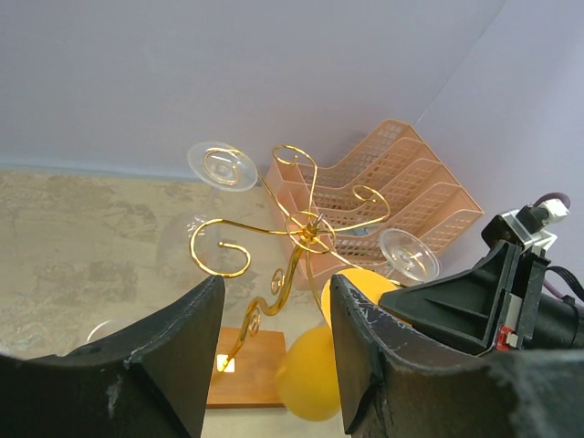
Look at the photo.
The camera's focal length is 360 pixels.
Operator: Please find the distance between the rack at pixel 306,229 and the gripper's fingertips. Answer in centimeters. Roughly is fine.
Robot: 21 cm
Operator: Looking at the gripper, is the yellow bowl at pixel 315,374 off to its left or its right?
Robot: Right
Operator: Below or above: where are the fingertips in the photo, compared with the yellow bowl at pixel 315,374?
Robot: Above
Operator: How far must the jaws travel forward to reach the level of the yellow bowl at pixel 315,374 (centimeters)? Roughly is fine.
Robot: 2 cm
